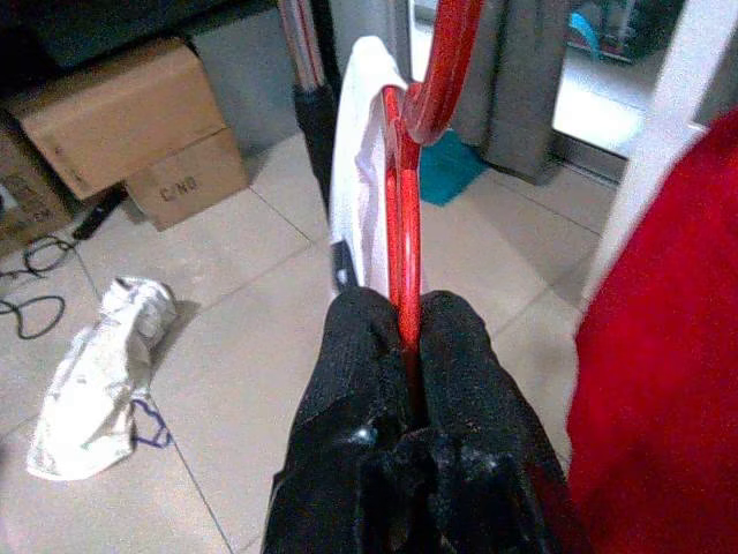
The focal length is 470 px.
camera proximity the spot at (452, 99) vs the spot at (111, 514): the spot at (452, 99)
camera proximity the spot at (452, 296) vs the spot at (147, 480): the spot at (452, 296)
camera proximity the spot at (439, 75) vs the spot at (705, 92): the spot at (439, 75)
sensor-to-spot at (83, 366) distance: 0.954 metres
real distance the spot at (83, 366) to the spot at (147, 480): 0.279 metres
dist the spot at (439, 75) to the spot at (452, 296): 0.041 metres
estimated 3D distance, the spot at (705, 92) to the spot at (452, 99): 0.718 metres
